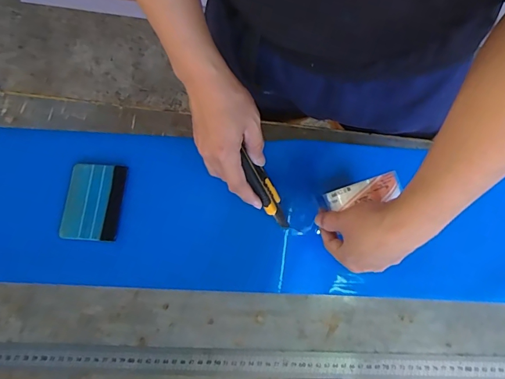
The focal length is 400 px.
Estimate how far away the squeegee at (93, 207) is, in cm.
52.7
